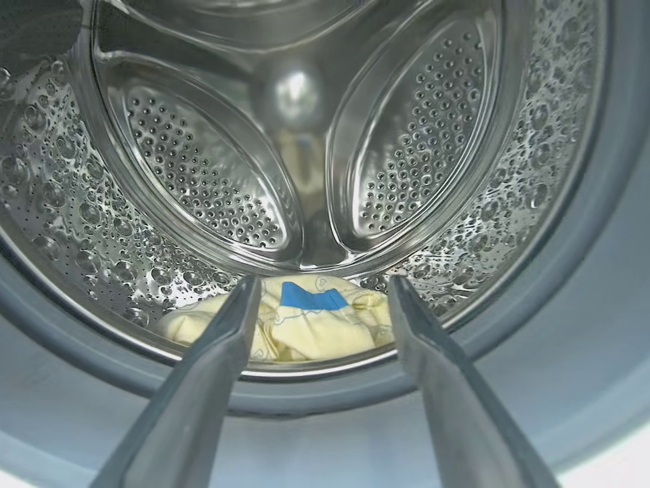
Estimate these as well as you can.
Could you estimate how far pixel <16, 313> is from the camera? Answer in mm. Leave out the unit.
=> 167
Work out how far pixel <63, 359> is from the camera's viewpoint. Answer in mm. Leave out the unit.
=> 173
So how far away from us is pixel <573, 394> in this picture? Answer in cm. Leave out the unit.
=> 12.2
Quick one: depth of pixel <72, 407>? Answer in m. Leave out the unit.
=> 0.156
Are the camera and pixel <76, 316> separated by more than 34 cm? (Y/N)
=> N.
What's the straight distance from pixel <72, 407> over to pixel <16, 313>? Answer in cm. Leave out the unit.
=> 5.9
